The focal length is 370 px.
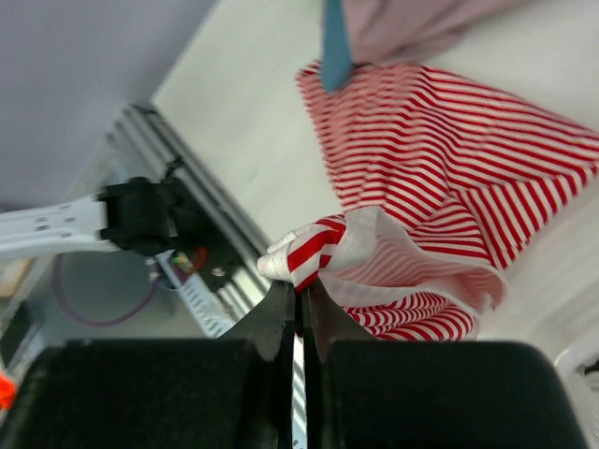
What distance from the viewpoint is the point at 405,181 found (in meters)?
0.38

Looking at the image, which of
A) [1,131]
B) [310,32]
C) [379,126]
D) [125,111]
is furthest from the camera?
[125,111]

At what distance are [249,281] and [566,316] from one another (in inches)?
14.09

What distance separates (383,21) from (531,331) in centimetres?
34.1

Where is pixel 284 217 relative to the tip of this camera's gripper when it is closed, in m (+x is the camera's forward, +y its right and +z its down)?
(0.339, -0.022, -0.034)

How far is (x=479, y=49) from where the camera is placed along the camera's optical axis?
397 millimetres

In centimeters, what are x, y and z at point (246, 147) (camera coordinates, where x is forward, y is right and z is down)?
(53.5, -8.3, -11.9)

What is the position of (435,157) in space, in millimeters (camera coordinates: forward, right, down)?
(378, 137, -73)

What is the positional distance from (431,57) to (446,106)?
7.3cm

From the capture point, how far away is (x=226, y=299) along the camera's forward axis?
20.28 inches

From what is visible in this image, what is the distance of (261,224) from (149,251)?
0.15 m

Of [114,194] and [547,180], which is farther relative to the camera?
[114,194]

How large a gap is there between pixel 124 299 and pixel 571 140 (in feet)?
2.12

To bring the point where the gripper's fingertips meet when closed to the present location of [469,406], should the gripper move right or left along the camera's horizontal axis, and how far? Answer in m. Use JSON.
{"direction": "right", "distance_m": 0.016}

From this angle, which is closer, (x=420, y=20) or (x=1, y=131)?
(x=420, y=20)

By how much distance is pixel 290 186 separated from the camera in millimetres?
490

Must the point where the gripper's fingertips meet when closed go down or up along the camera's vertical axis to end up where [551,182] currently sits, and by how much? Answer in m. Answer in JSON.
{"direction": "up", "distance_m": 0.061}

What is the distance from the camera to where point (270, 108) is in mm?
523

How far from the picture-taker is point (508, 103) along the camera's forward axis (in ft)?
1.19

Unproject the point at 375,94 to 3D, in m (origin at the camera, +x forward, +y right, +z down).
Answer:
(0.434, 0.086, -0.159)

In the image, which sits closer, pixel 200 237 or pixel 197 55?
pixel 200 237

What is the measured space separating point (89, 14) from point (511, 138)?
0.60 meters

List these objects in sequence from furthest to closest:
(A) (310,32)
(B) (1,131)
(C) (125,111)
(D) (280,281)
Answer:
(C) (125,111)
(B) (1,131)
(A) (310,32)
(D) (280,281)

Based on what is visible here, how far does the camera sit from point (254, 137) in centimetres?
53.0

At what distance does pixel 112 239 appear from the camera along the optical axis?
42.1 centimetres

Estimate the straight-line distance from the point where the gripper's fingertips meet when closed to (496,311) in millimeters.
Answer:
291

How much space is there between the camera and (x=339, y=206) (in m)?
0.45
